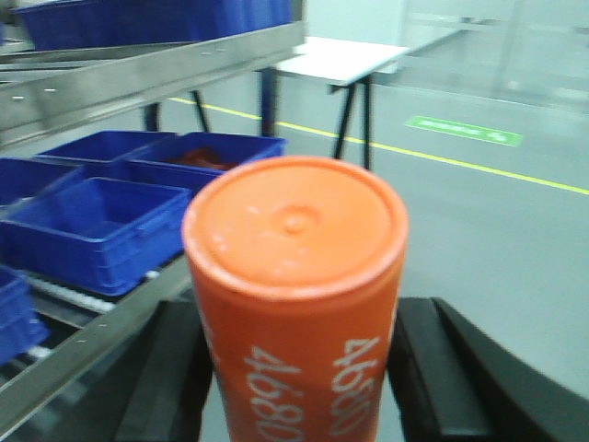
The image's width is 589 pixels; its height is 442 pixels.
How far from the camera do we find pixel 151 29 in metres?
1.30

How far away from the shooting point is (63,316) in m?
1.14

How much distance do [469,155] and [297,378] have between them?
9.138ft

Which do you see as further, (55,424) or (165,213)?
(165,213)

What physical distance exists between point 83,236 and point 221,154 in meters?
0.58

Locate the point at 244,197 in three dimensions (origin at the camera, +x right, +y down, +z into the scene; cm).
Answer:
(-1.1, -0.2, 9.6)

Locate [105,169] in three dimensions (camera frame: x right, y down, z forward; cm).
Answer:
(-64.2, -12.3, 155.7)

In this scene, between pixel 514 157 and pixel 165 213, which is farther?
pixel 514 157

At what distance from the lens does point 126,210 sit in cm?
145.4

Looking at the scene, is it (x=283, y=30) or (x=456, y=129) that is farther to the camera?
(x=456, y=129)

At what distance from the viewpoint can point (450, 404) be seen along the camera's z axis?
0.08 m

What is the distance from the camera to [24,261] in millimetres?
1277

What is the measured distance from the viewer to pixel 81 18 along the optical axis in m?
1.43

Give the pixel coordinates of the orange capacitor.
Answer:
[294,267]

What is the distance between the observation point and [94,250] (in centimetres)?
108.8

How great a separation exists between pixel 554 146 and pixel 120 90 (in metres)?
2.68

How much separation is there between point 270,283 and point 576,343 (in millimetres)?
1645

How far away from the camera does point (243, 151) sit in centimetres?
170.9
